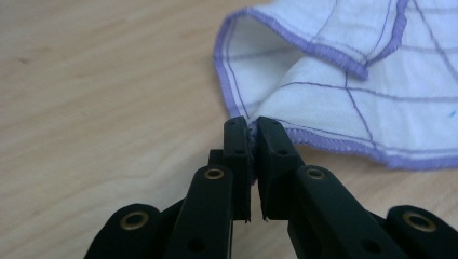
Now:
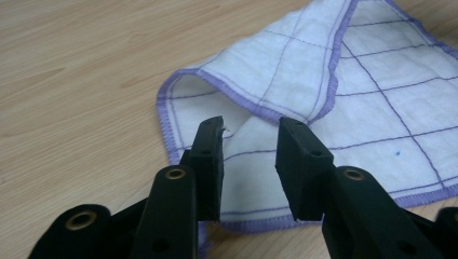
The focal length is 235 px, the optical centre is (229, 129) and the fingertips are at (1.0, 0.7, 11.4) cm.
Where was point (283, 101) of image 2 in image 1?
[341, 38]
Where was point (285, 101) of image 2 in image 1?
[343, 38]
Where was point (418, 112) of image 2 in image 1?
out of view
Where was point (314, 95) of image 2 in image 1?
[377, 32]
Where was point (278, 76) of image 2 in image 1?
[336, 15]
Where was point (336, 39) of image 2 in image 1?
out of view
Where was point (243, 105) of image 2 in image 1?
[294, 42]
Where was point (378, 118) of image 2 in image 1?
[436, 76]
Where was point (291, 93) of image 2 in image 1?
[350, 29]
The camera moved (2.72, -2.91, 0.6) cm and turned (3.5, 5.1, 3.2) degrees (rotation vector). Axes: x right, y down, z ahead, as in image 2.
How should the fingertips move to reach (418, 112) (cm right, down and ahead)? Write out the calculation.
In image 1: out of view, so can't triangulate
Depth ≈ 18.4 cm
Right of the camera ≈ 15.0 cm
Down from the camera ≈ -1.3 cm
Offset = (right, down, depth) - fingertips = (15.0, -1.3, 18.4) - (1.0, 0.7, 11.4) = (14.0, -2.0, 7.0) cm
Would closing now pinch that exact spot? no
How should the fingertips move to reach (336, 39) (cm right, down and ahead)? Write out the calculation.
In image 1: out of view, so can't triangulate
Depth ≈ 20.8 cm
Right of the camera ≈ 9.6 cm
Down from the camera ≈ -8.1 cm
Offset = (right, down, depth) - fingertips = (9.6, -8.1, 20.8) - (1.0, 0.7, 11.4) = (8.6, -8.8, 9.4) cm
Would closing now pinch that exact spot? no
